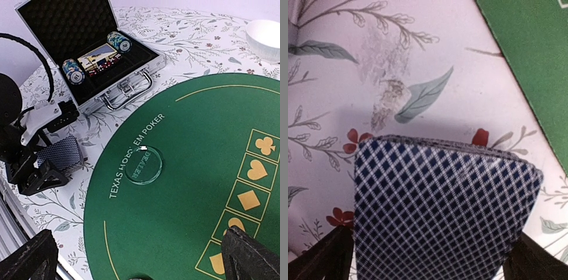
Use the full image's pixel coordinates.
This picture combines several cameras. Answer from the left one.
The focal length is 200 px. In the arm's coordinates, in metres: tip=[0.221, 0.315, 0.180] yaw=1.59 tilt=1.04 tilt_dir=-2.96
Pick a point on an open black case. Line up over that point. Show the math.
Open black case: pixel (95, 58)
Where the gripper would land: (175, 247)
Error right in the picture ≈ -0.139 m
Error up in the picture ≈ 0.406 m
Picture right, in the arm's axes = (cos(yaw), sin(yaw)) = (cos(1.59), sin(1.59)) = (-0.019, 1.000)
Picture up, in the arm's axes = (-sin(yaw), cos(yaw)) = (-1.000, -0.019)
Move = error right × picture right + error up × picture up = -0.139 × (-0.019, 1.000) + 0.406 × (-1.000, -0.019) = (-0.403, -0.147) m
New position = tip + move = (0.221, 0.315) + (-0.403, -0.147) = (-0.182, 0.168) m
Length of the move = √((-0.403)² + (-0.147)²) = 0.429 m
Already lined up (within 0.02 m)? 0.429 ≥ 0.02, so no
